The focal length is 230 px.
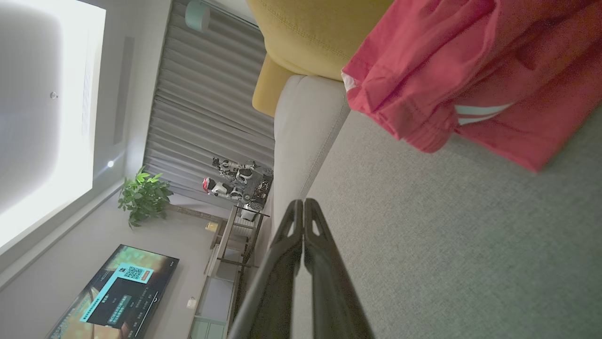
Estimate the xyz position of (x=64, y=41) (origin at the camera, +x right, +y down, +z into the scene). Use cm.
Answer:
(-227.8, -141.1, 208.4)

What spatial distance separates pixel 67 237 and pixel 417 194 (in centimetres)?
384.6

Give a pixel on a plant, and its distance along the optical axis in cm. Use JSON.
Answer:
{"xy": [143, 195], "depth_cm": 320.1}

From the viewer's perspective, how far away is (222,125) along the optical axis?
12.365 ft

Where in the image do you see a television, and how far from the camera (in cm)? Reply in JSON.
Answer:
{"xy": [113, 297], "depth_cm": 226.4}

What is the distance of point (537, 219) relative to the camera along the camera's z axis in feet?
0.395

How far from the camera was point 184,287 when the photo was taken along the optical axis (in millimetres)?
2712

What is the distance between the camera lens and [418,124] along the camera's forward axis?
0.416ft

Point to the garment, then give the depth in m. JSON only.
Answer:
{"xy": [475, 70], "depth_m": 0.105}

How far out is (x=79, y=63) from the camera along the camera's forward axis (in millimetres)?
2368

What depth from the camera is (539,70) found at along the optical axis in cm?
10.6

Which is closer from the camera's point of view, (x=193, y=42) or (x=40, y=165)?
(x=40, y=165)

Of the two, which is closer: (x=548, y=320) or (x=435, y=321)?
(x=548, y=320)

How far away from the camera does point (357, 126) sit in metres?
0.355

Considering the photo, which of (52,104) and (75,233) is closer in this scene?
(52,104)

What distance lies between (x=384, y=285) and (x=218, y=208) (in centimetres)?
443.5

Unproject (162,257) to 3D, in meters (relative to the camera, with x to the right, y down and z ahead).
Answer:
(-1.733, 0.873, 2.876)

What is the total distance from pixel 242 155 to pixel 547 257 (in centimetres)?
409.5

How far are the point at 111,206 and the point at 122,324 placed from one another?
191.7 cm

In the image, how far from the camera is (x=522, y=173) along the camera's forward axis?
0.132 m
